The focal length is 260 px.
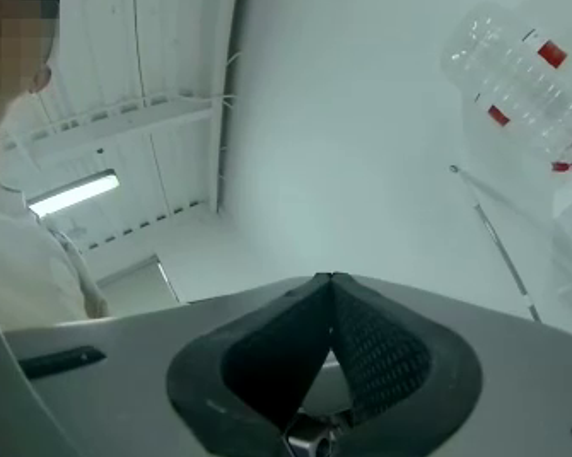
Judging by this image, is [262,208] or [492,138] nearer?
[492,138]

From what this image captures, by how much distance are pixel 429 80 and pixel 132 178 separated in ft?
8.899

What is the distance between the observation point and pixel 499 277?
869mm

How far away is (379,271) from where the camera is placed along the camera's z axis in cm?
148.5

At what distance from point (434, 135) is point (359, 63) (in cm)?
45.2

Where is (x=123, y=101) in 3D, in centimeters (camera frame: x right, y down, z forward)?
(-128.1, -87.2, 169.2)

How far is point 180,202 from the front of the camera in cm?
334.3

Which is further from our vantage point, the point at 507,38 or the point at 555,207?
the point at 555,207

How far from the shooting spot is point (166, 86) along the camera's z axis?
5.850 feet

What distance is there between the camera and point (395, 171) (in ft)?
3.431

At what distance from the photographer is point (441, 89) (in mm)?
692

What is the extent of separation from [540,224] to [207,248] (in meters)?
3.385

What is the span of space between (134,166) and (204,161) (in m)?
0.785

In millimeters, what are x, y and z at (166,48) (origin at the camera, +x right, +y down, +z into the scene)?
(-917, -1203, 1494)

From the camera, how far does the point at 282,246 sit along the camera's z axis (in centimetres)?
249.0

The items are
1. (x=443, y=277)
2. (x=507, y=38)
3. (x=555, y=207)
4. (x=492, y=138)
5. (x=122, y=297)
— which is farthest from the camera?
(x=122, y=297)

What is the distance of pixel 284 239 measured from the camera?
7.811 feet

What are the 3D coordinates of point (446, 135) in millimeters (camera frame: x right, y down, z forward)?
(577, -310, 770)

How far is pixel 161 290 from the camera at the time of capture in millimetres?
3280

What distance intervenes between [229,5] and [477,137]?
1637mm

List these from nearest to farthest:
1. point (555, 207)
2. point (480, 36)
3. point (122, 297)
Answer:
point (480, 36)
point (555, 207)
point (122, 297)

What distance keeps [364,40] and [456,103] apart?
473 millimetres

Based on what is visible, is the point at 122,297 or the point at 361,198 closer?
the point at 361,198
